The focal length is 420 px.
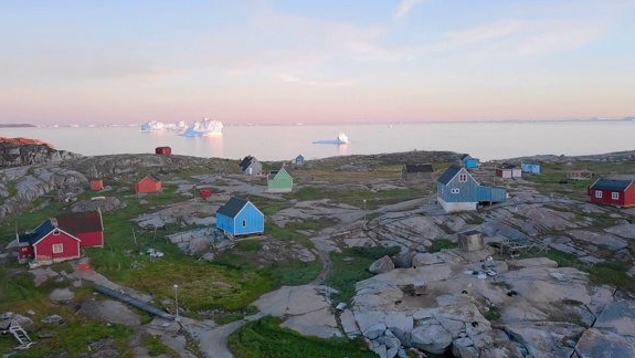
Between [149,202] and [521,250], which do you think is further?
[149,202]

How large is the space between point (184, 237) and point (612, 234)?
48591 millimetres

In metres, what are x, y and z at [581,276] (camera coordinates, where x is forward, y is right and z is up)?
(37.42, 23.19, -8.60)

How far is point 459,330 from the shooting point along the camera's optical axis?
1199 inches

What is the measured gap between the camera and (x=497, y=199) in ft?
189

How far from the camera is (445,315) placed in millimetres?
31922

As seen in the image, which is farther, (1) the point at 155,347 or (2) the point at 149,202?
(2) the point at 149,202

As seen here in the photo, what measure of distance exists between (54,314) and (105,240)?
61.7 feet

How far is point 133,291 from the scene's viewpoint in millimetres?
38335

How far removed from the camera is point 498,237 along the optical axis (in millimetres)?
48347

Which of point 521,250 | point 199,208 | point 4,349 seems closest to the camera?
point 4,349

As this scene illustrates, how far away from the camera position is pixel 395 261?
4509 cm

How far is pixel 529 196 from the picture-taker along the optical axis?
60.9m

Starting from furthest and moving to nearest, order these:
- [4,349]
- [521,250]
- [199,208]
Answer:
[199,208], [521,250], [4,349]

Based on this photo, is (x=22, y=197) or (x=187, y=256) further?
(x=22, y=197)

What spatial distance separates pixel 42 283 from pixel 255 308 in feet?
66.4

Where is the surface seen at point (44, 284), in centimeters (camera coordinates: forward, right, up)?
(3868, -2489, -963)

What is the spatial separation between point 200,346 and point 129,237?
29.6 m

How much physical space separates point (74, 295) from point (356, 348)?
25.3 metres

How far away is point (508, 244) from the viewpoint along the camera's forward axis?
44.8 m

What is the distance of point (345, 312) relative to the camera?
33.8 meters

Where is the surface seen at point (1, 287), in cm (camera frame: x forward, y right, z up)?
(3798, -2831, -976)

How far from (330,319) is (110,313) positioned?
17629mm
